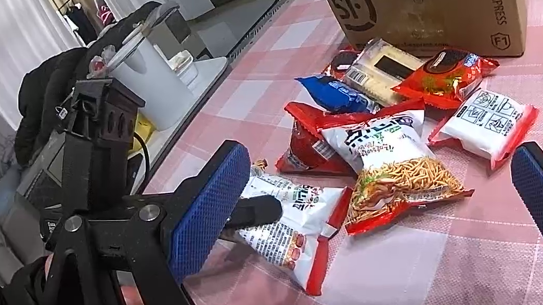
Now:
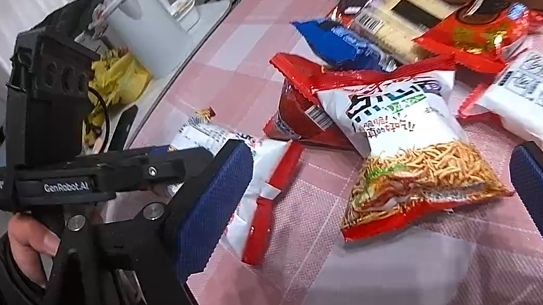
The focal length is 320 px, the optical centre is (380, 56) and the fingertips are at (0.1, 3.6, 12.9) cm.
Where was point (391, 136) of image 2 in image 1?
[377, 155]
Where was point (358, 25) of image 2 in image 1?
[349, 79]
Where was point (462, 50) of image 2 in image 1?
[429, 94]
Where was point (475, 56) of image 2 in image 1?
[439, 97]
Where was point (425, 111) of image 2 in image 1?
[400, 137]
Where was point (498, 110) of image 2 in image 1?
[457, 136]
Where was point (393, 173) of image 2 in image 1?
[380, 179]
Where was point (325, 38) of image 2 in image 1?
[324, 90]
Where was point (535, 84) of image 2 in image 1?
[484, 114]
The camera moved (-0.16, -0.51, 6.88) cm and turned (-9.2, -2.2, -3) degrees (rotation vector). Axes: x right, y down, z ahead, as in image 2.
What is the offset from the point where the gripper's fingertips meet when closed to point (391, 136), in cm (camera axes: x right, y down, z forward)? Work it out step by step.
Same point in image 1: (377, 155)
Lens distortion: too large to triangulate
Depth: about 14.9 cm
Right of the camera = (x - centre x) * depth / focal length = (391 - 380) * 14.9 / 320 = 0.5 cm
Down from the camera = (y - centre y) * depth / focal length = (136 - 56) * 14.9 / 320 = 3.7 cm
From the fingertips = (right, down, depth) - fingertips = (0.5, 3.7, 14.9) - (0.1, 3.6, 12.9) = (0.4, 0.1, 2.0) cm
Would closing now pinch that exact spot? no
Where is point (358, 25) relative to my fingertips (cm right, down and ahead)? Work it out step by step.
Same point in image 1: (349, 79)
Lens distortion: small
With the camera's turn undone = (349, 79) rotated by (9.2, 2.2, 3) degrees = (362, 26)
Parallax in x = 362 - 358 = 4 px, too small to triangulate
Depth: about 26.1 cm
Right of the camera = (x - centre x) * depth / focal length = (358 - 380) * 26.1 / 320 = -1.8 cm
Down from the camera = (y - centre y) * depth / focal length = (25 - 56) * 26.1 / 320 = -2.5 cm
From the fingertips = (right, down, depth) - fingertips = (-1.8, -2.5, 26.1) - (0.1, 3.6, 12.9) = (-1.9, -6.1, 13.2) cm
Would closing now pinch that exact spot? no
